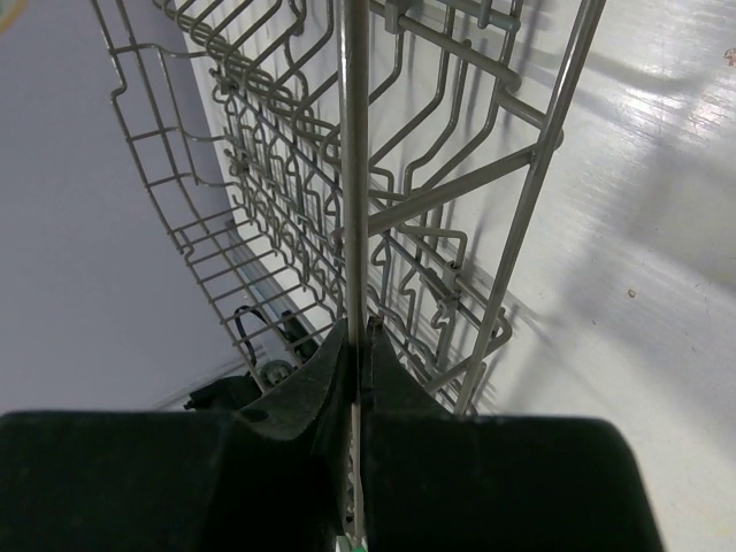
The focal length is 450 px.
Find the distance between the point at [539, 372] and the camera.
around 20.9 centimetres

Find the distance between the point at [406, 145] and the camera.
around 22.3 centimetres

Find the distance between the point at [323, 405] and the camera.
around 7.9 centimetres

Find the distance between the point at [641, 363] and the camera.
around 16.0 centimetres

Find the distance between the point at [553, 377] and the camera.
around 20.3 centimetres

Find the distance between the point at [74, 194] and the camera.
around 54.1 centimetres

